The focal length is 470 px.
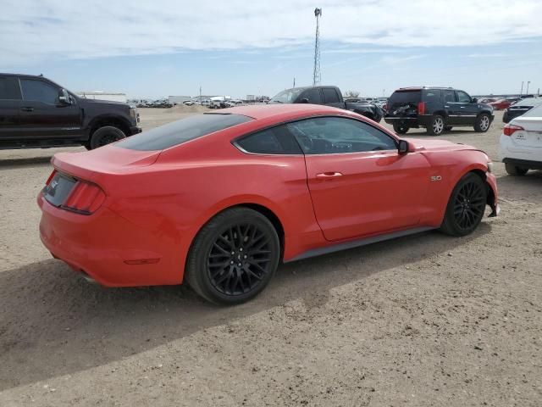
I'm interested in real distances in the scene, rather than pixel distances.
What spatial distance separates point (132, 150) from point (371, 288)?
2.15 meters

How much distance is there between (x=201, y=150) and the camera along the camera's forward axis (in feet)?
11.1

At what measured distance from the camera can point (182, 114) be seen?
47.7 m

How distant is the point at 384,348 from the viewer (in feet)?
9.55

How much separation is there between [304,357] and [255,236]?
98 centimetres

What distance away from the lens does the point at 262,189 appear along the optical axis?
11.2 feet

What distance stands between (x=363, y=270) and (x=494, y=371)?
158 cm

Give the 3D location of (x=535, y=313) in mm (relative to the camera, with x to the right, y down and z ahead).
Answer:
(1873, 776, 3334)

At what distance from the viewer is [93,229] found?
2941mm

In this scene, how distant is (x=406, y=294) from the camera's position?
11.9ft

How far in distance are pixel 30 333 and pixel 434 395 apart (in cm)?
251

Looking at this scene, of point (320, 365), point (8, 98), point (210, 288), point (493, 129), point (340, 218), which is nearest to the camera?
point (320, 365)

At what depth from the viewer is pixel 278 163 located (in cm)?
361

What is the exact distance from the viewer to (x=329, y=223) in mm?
3881

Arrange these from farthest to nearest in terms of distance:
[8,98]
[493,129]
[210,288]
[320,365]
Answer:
[493,129]
[8,98]
[210,288]
[320,365]

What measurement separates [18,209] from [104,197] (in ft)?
13.0

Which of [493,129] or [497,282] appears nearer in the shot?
[497,282]

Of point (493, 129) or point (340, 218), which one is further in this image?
point (493, 129)

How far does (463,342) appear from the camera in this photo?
2975 mm

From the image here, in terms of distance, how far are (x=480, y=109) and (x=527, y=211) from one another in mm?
13563

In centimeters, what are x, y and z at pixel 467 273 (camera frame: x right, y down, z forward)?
(169, 60, 404)

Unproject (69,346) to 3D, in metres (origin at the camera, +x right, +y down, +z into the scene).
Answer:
(-1.25, 0.89, 2.94)

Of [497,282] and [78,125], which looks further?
[78,125]
